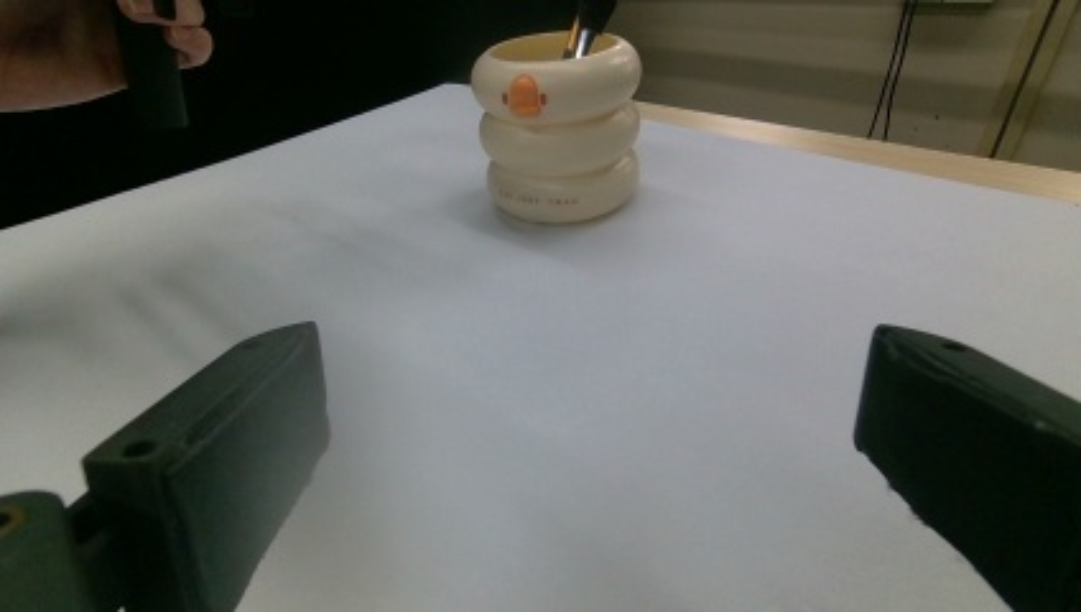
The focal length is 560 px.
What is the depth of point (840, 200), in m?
0.343
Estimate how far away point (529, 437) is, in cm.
21.6
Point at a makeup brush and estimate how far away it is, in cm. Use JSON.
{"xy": [582, 39], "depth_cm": 34.3}
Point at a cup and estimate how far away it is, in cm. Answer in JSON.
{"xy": [562, 121], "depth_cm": 30.8}
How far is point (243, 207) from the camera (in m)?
0.429
